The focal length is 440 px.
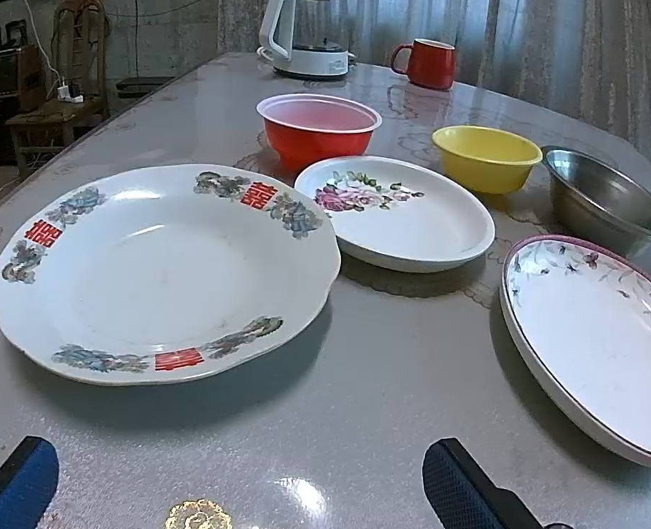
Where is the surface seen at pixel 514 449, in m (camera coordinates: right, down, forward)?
(0.103, 0.091, 0.199)

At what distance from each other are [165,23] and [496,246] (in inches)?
84.46

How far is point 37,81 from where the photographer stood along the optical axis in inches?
77.85

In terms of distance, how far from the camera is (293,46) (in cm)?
68.3

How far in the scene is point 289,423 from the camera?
0.196 metres

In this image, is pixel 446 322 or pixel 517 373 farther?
pixel 446 322

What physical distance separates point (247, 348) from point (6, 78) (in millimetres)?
2726

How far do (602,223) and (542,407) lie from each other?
0.721 feet

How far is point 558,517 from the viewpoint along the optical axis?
16.8cm

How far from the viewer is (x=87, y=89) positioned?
1998 mm

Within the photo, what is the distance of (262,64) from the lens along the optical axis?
2.608 ft

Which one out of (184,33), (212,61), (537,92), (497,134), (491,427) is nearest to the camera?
(491,427)

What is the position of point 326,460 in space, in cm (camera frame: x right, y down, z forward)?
(0.3, 8.7, 18.3)

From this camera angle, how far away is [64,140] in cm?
180.9

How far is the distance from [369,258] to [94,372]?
18.0 cm

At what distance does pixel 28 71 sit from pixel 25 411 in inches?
101.40

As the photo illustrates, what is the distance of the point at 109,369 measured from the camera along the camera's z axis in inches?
6.41

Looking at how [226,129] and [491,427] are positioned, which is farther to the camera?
[226,129]

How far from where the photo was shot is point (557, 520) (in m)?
0.166

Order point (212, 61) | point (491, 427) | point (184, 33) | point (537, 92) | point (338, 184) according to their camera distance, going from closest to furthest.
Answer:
point (491, 427), point (338, 184), point (212, 61), point (537, 92), point (184, 33)

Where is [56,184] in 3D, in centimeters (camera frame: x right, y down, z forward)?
(-25.0, -8.3, 35.5)

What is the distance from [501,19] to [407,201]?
5.677 feet
